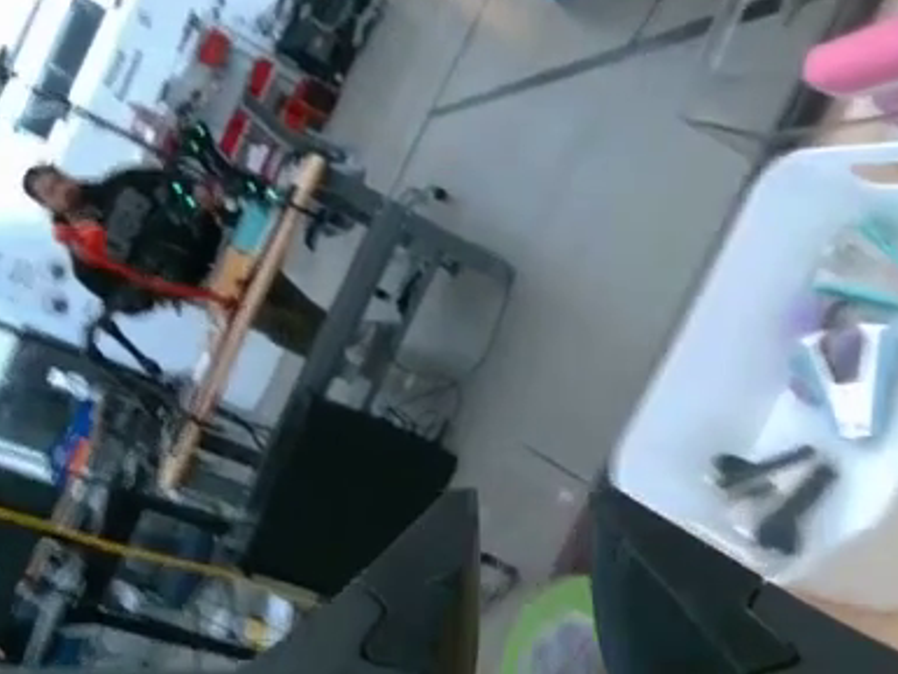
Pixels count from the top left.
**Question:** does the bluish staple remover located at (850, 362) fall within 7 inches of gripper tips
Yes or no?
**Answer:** No

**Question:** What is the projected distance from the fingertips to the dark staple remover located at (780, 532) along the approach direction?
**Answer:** 9.0 inches

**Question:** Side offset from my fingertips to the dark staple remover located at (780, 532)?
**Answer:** Right: 5.6 inches

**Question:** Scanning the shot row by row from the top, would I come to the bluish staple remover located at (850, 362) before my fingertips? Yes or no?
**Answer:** Yes

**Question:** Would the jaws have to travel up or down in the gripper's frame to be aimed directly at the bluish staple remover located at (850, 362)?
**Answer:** Down

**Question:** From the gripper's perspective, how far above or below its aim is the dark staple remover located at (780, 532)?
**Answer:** Down: 5.3 inches

